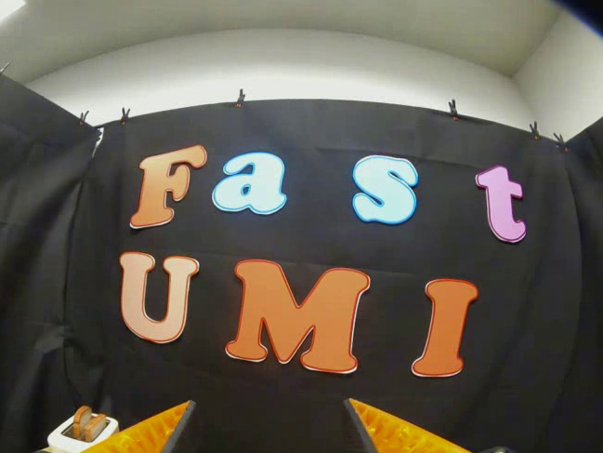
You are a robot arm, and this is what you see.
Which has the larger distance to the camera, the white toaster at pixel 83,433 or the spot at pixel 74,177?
the spot at pixel 74,177
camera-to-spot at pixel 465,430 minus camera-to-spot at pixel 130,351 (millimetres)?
approx. -169 millimetres
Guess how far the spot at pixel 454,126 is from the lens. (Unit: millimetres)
approx. 973 millimetres
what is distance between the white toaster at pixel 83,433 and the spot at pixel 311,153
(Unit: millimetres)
approx. 1056 millimetres
